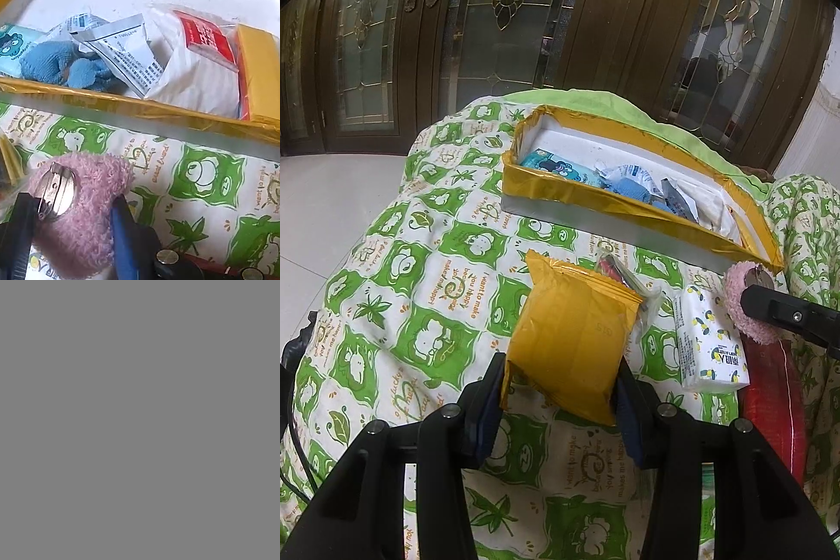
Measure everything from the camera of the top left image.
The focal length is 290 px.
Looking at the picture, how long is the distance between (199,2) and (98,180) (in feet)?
0.727

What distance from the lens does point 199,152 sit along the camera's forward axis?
0.187 metres

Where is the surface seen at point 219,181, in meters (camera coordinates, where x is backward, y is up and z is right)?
(-0.176, -0.026, 0.051)

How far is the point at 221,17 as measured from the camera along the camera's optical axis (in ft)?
0.800

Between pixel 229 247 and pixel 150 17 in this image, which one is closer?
pixel 229 247

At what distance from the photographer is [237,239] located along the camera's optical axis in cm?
15.6

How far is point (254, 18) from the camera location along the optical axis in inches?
9.41

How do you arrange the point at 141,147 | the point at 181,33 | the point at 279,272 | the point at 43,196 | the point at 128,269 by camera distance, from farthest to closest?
the point at 141,147
the point at 181,33
the point at 279,272
the point at 43,196
the point at 128,269

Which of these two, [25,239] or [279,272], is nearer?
[25,239]

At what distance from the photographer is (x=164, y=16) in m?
0.198

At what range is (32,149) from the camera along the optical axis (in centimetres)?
19.8

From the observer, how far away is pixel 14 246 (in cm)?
7.5

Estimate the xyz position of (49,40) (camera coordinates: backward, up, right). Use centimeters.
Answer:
(-20.6, 7.8, -6.8)

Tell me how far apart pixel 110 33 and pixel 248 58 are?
0.102m

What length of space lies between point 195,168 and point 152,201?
0.034 metres

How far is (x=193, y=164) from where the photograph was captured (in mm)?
184

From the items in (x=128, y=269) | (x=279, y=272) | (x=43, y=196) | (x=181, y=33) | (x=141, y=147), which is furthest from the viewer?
(x=141, y=147)

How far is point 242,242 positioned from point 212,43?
0.415ft

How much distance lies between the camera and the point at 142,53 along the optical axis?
0.641ft

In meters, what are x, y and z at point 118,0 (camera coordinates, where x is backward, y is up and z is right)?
(-0.276, 0.145, -0.017)

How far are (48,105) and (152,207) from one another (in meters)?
0.105

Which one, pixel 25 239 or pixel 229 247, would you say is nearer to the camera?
pixel 25 239

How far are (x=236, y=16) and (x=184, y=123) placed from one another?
5.75 inches
